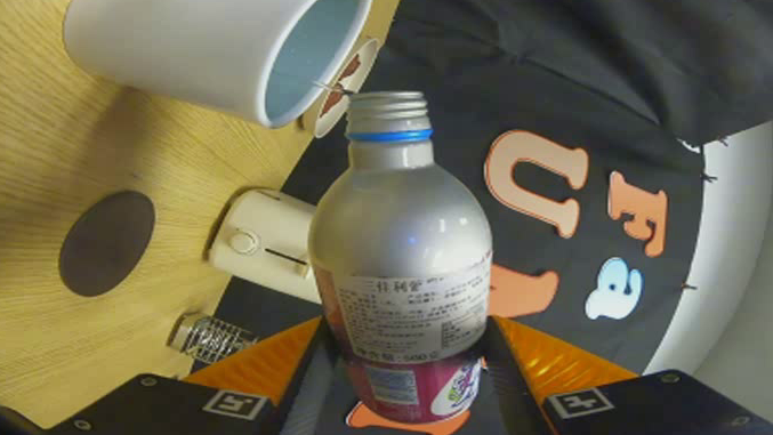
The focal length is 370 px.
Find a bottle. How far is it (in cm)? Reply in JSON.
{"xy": [402, 228], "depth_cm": 10.4}
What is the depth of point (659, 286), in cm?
91.6
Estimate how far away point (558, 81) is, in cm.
90.4
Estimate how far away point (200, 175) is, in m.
0.342
